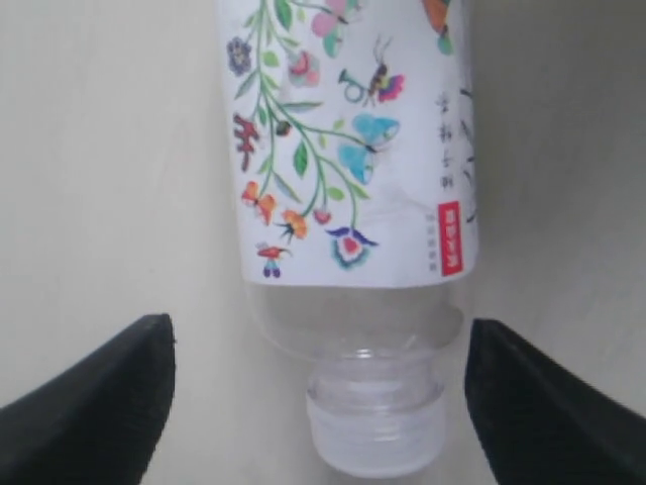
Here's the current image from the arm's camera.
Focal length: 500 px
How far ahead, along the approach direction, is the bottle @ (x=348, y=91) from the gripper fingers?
The bottle @ (x=348, y=91) is 1.0 centimetres ahead.

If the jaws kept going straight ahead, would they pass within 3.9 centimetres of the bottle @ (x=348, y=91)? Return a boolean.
false

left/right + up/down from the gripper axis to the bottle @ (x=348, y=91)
Shift 0.4 centimetres to the right and 6.0 centimetres up.

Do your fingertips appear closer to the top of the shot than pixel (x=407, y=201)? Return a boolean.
False.

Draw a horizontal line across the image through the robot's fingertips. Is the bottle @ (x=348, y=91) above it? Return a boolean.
True.

